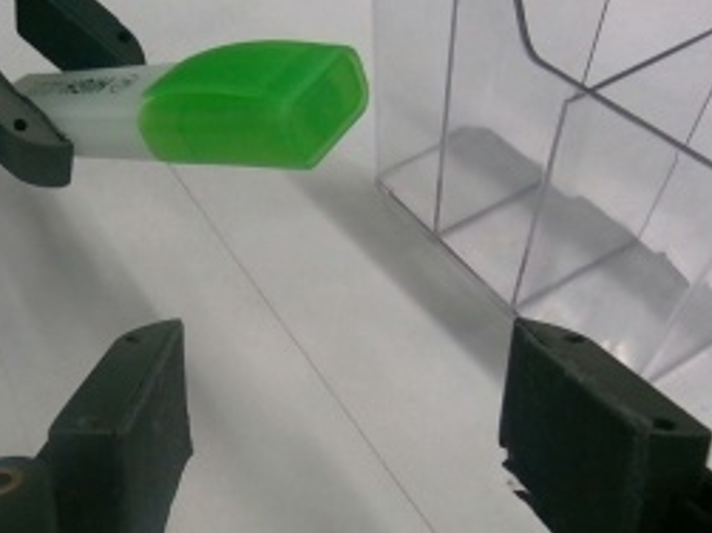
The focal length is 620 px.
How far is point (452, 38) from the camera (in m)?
0.164
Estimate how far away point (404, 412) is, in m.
0.187
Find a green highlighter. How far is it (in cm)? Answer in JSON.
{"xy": [259, 100], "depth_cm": 10.1}
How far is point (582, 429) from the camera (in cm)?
7.8
